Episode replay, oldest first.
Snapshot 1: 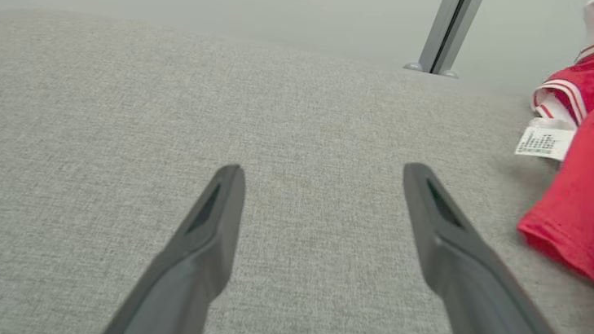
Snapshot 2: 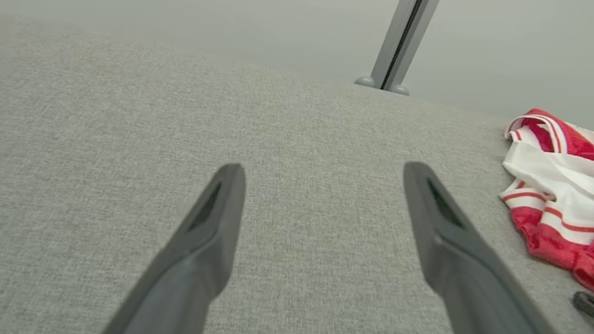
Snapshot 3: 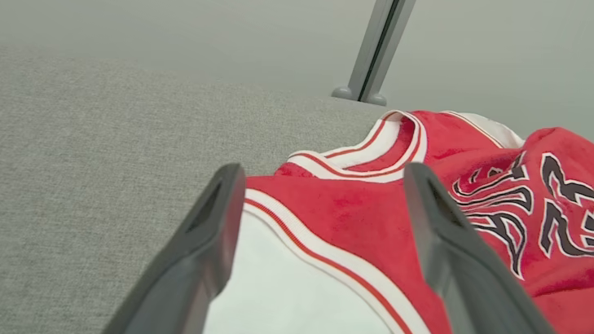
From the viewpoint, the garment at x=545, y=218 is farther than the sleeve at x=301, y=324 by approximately 6.2cm.
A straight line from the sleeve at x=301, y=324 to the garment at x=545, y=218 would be 17.6cm long.
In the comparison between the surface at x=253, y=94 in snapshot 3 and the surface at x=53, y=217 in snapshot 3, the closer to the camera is the surface at x=53, y=217 in snapshot 3.
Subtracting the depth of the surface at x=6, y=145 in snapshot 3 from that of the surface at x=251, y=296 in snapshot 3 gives -5.7cm.
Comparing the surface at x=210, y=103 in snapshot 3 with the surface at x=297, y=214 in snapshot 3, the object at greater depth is the surface at x=210, y=103 in snapshot 3.
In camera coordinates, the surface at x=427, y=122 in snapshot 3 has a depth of 36.6cm.
